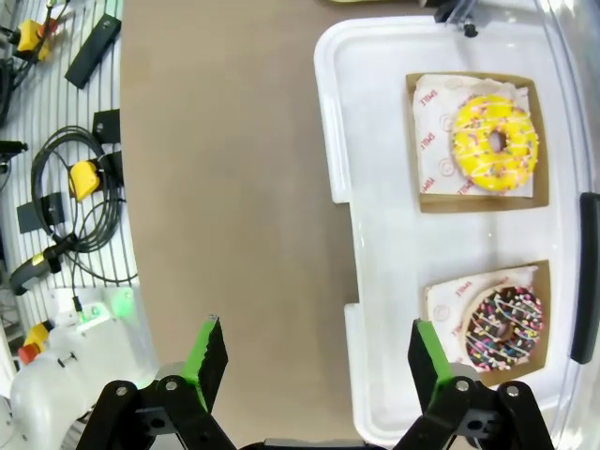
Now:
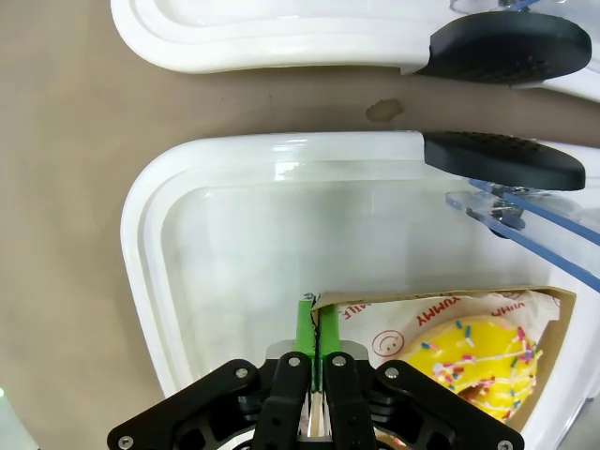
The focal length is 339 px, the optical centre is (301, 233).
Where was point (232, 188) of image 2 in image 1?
[361, 46]
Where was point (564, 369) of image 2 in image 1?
[569, 164]
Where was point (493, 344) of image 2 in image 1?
[496, 100]
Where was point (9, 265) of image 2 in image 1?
[204, 112]
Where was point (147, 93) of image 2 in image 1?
[315, 16]
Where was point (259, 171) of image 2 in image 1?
[374, 32]
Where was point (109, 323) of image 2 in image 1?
[282, 133]
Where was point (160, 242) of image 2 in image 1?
[332, 62]
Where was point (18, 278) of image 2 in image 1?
[209, 120]
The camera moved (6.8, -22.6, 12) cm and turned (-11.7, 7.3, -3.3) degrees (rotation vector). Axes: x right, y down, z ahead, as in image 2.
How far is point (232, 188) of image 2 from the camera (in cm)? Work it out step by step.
Match in image 1: (361, 46)
Lens distortion: too large to triangulate
Estimated depth ≈ 14.8 cm
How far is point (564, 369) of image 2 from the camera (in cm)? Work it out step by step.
Match in image 1: (569, 164)
Lens distortion: too large to triangulate
Estimated depth ≈ 18.7 cm
